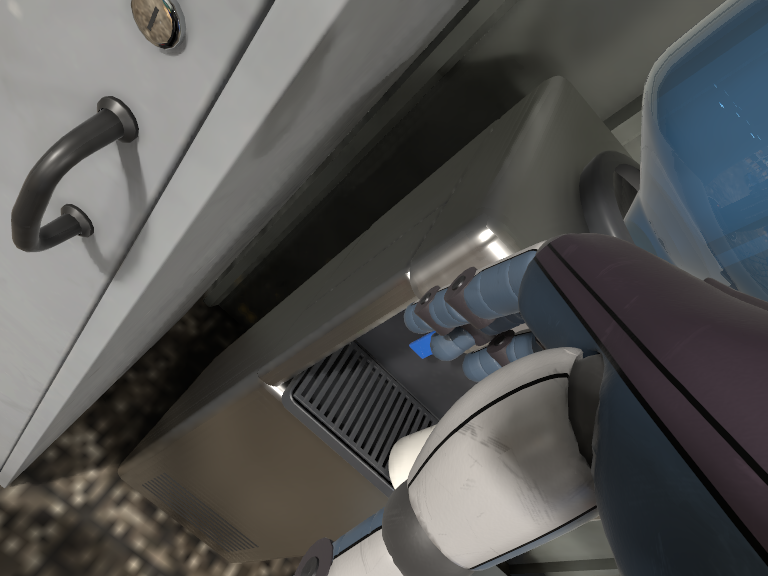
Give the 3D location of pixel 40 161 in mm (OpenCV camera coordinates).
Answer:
(-140, -52, 214)

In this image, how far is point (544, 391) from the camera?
74 millimetres

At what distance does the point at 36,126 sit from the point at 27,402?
0.388 m

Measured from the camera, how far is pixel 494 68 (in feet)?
2.294

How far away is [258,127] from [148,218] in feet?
0.330

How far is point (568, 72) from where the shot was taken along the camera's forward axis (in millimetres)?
667

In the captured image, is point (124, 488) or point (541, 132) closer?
point (541, 132)

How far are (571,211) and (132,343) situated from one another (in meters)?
0.471

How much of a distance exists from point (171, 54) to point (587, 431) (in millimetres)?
202

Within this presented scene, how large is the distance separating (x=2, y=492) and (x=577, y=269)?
1113 millimetres

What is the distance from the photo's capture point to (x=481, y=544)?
0.080m

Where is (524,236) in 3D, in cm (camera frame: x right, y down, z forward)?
(9.5, -3.5, 35.2)

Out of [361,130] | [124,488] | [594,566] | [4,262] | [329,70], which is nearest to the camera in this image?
[329,70]

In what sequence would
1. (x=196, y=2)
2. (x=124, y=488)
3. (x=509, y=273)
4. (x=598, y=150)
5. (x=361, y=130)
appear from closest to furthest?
(x=509, y=273) → (x=196, y=2) → (x=598, y=150) → (x=361, y=130) → (x=124, y=488)

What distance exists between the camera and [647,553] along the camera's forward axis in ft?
0.187

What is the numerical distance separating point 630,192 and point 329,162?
50.2 centimetres

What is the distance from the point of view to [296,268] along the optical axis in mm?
1098

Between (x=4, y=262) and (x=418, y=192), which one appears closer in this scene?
(x=4, y=262)

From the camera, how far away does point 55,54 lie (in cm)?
22.5

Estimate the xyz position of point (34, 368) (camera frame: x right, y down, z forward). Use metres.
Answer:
(-0.312, 0.072, 0.467)

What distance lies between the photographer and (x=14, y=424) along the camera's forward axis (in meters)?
0.603

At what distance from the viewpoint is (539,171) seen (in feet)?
1.347

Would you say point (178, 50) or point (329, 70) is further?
point (329, 70)
